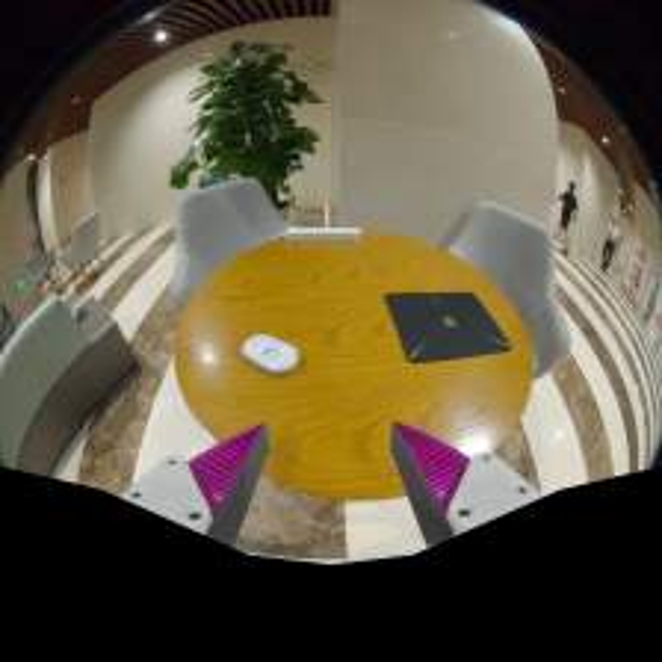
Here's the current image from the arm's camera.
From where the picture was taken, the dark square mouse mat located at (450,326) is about 49.3 cm away.
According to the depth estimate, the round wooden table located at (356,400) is 37.8 cm from the camera.
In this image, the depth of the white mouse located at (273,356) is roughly 40.5 cm.
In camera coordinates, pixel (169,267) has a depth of 225.1 cm.
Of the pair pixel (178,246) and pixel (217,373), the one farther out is pixel (178,246).
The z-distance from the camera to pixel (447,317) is 51.4 cm.
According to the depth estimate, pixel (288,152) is 126.4 cm from the camera.
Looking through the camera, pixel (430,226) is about 122.2 cm away.
